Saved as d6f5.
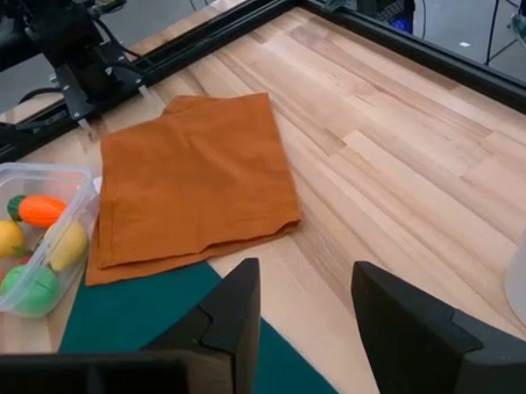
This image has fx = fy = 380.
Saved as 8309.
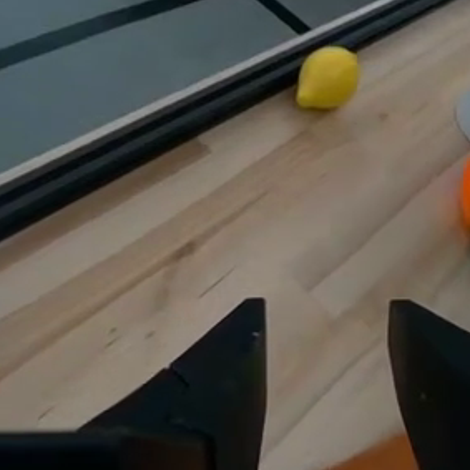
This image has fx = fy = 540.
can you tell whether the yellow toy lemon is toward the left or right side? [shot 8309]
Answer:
right
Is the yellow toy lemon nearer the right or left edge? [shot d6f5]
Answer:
left
